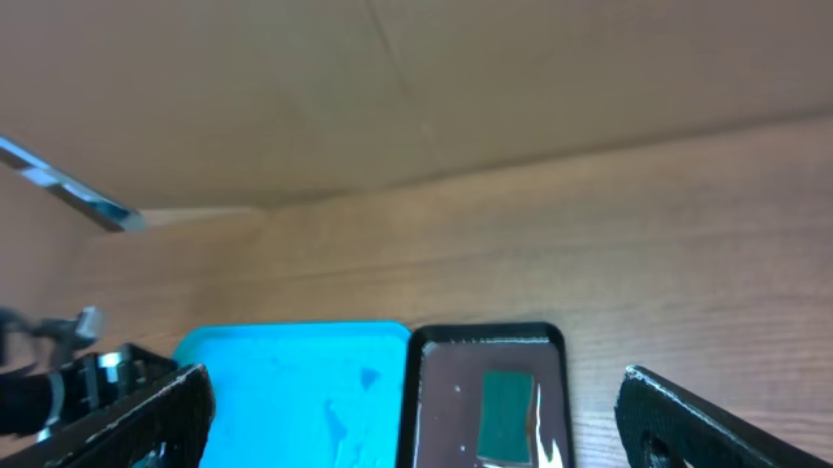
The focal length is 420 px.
How far are you from the green sponge? Measure from the fingertips. Answer in centimeters.
Answer: 41.6 centimetres
